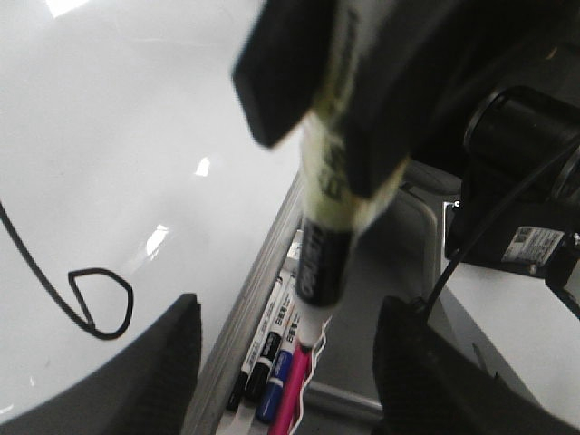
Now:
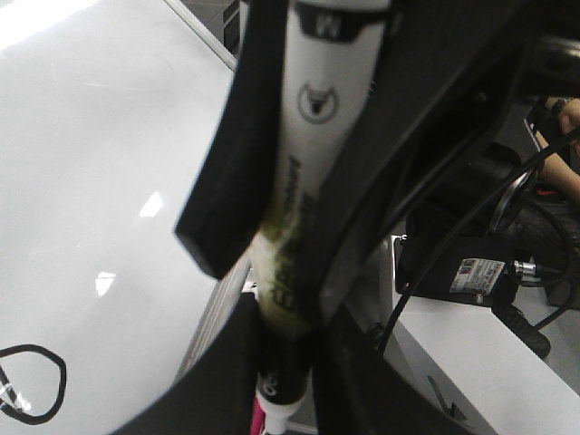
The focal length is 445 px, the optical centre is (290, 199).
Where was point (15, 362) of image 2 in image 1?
[88, 282]
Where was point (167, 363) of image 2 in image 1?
[222, 300]
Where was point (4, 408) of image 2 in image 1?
[79, 323]
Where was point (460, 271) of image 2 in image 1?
[515, 239]
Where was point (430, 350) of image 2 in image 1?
[476, 317]
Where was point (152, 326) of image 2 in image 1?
[210, 264]
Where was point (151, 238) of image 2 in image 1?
[210, 183]
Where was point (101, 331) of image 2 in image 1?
[164, 263]
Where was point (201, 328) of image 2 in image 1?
[254, 271]
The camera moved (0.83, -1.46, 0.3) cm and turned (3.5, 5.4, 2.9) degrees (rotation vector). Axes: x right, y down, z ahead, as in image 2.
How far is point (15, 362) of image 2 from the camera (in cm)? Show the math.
Match in image 1: (88, 282)
Lens distortion: small
Without the rotation = (88, 282) rotated by (-3.5, -5.4, -2.9) degrees = (37, 327)
Parallax in y = 327 - 362 = -35 px
Pixels from centre = 327 - 199 = 128 px
Depth = (focal length · move down - pixels from centre · move ahead) / parallax = (445 · (-1.46) - 128 · 0.3) / (-35) = (-649.7 - 38.4) / (-35) = -688.1 / (-35) = 19.7 cm
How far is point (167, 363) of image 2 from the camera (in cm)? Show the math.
Match in image 1: (222, 300)
Lens distortion: small
Without the rotation = (222, 300) rotated by (-3.5, -5.4, -2.9) degrees = (183, 336)
Parallax in y = 336 - 363 = -27 px
Pixels from centre = 336 - 199 = 137 px
Depth = (focal length · move down - pixels from centre · move ahead) / parallax = (445 · (-1.46) - 137 · 0.3) / (-27) = (-649.7 - 41.1) / (-27) = -690.8 / (-27) = 25.6 cm
